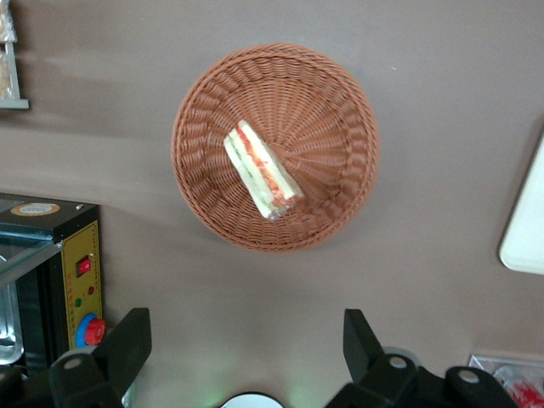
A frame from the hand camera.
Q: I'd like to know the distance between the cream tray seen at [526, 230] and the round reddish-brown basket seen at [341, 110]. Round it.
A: approx. 37 centimeters
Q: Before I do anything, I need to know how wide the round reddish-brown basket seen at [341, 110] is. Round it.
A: approx. 29 centimeters
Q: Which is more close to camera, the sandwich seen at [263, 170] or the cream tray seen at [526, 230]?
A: the sandwich
